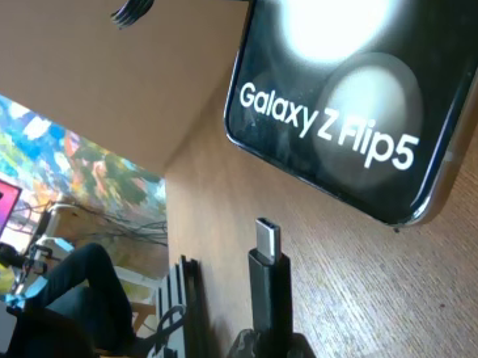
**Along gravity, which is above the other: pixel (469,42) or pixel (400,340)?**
pixel (469,42)

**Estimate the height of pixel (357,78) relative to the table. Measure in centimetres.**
~15.3 cm

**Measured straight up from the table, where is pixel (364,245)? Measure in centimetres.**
~0.0 cm

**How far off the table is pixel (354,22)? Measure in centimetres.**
~15.8 cm

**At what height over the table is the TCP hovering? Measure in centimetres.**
~13.8 cm

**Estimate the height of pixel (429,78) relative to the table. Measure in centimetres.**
~14.8 cm

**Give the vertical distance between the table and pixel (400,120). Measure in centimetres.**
~14.7 cm

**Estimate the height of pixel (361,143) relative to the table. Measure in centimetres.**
~14.7 cm

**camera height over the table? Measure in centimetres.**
~19.9 cm

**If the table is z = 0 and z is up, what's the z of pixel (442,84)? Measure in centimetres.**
~14.7 cm

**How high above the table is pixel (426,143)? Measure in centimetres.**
~14.4 cm

